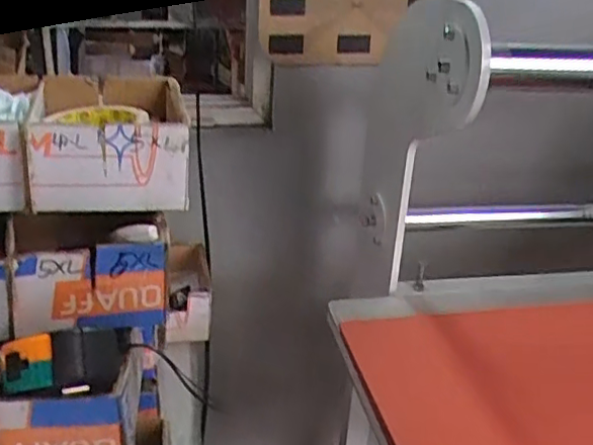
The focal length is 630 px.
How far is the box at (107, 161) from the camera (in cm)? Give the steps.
Endpoints: (27, 167), (188, 166)
Actual size ≈ 15.0 cm
Apparent size = sqrt((188 - 27)^2 + (167 - 166)^2) = 161 px
Depth = focal length * actual size / apparent size = 630 * 15.0 / 161 = 58.7 cm
